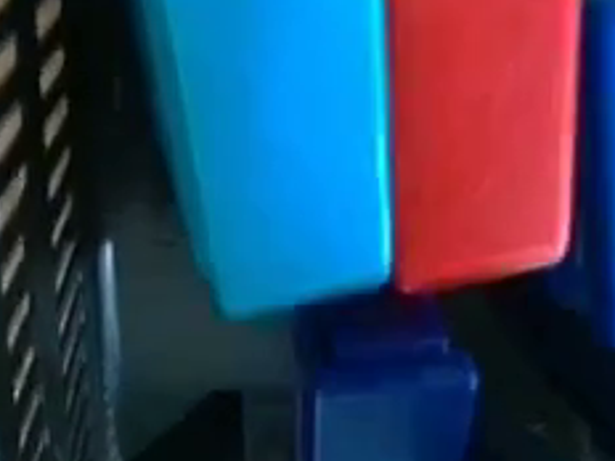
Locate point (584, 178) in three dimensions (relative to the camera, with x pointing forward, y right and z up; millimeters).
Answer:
(76, 24, 4)

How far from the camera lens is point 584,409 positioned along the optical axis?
100mm

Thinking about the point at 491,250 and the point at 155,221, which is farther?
the point at 155,221

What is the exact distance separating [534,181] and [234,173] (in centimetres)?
2.5

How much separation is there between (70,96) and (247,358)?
58 mm

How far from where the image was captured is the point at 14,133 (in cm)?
8.8

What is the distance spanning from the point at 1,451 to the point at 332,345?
0.120 feet

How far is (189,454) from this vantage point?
0.271 ft

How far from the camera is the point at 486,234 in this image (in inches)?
2.91

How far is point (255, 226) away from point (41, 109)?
0.139 ft

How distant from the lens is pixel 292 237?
6.9cm

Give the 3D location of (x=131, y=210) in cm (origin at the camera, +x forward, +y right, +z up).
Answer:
(13.2, -2.7, 0.3)

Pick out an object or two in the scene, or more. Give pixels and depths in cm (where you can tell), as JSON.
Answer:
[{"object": "mesh basket", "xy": [1, 194]}, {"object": "dark blue block", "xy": [385, 457], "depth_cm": 8.6}]

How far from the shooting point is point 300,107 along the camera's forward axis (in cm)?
6.4

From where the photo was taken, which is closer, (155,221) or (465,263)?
(465,263)

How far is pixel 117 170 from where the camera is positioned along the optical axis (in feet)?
0.42

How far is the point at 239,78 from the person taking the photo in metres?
0.06

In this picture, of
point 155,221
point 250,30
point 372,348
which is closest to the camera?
point 250,30
